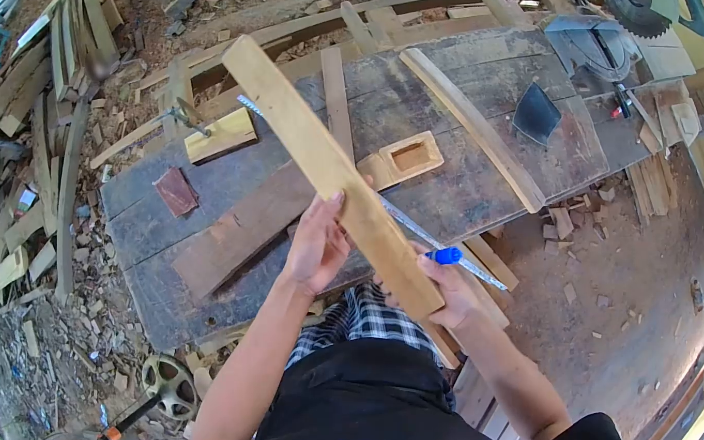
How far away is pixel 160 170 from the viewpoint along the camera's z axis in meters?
0.588

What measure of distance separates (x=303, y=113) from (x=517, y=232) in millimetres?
1258

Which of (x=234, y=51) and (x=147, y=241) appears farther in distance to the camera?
(x=147, y=241)

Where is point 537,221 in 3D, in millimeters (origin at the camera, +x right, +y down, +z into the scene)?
(882, -8, 1331)

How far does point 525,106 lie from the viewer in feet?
1.879

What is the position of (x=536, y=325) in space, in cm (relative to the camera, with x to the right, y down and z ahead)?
(89.8, 49.5, 128.7)

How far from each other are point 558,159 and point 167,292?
89.9cm

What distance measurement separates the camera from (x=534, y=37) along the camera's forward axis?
607 mm

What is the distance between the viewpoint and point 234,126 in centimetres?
57.2

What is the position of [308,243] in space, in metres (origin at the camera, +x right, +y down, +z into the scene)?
(-0.049, 0.026, 0.354)

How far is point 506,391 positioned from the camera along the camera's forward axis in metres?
0.323

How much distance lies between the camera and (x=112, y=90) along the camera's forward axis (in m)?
1.344

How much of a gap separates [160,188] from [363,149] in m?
0.422

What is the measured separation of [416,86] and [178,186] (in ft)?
1.710

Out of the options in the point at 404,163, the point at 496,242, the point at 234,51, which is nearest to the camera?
the point at 234,51

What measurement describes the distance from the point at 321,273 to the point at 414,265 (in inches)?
4.38

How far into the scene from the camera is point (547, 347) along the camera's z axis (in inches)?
50.07

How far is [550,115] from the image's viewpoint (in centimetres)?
57.4

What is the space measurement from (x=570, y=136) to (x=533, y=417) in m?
0.601

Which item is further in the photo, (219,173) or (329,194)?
(219,173)

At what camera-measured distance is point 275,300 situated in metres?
0.350

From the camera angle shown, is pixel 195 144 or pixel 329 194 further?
pixel 195 144

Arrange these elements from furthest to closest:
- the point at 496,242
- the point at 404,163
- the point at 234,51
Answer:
1. the point at 496,242
2. the point at 404,163
3. the point at 234,51
